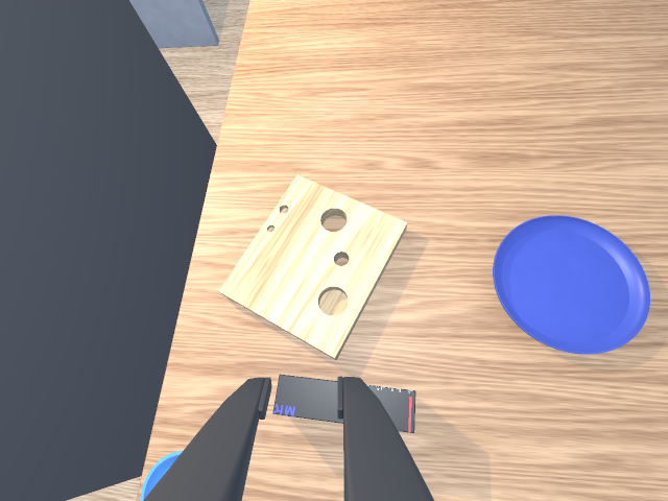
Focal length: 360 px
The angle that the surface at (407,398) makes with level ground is 0°.
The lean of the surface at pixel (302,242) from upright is 90°.
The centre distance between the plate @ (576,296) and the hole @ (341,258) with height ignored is 244 millimetres.
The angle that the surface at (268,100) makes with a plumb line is 90°.
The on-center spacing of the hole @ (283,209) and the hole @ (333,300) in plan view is 132 millimetres.
